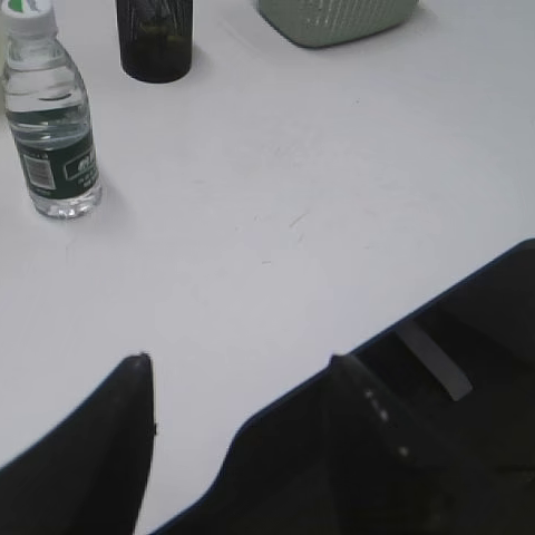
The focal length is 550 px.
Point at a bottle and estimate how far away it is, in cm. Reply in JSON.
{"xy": [54, 135], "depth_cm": 39.1}
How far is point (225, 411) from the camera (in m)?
0.365
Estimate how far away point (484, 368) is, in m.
1.194
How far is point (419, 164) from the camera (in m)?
0.537
